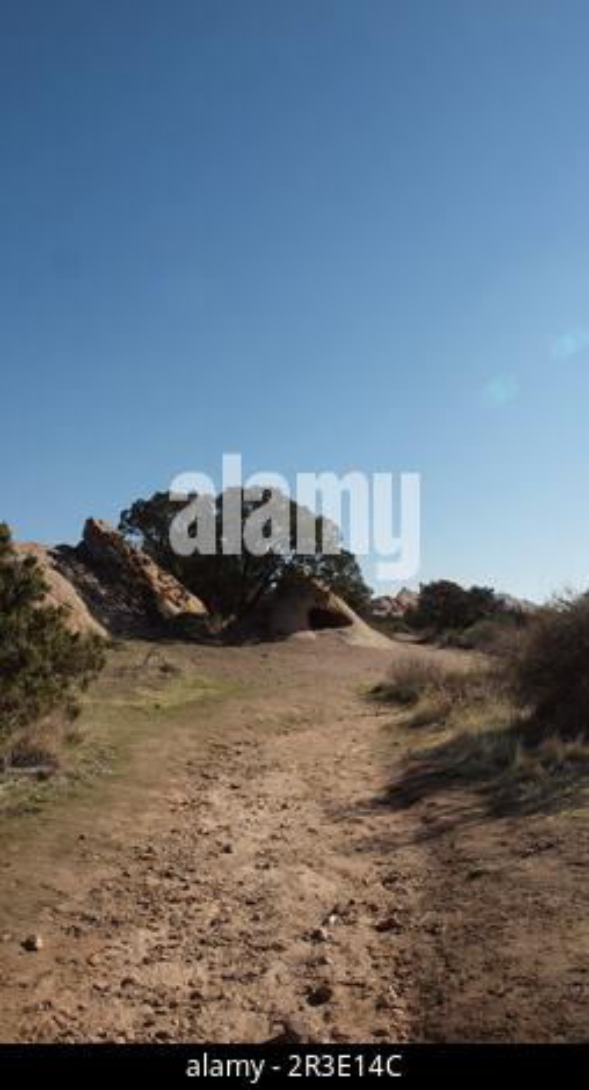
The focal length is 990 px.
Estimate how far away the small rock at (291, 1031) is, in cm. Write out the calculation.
Opposite edges: (265, 1041), (310, 1039)
Physical size ≈ 22.8 cm
Size in pixels = √((310 − 265)² + (1041 − 1039)²) = 45 px
Depth = focal length × physical size / size in pixels = 990 × 22.8 / 45 = 501.6 cm
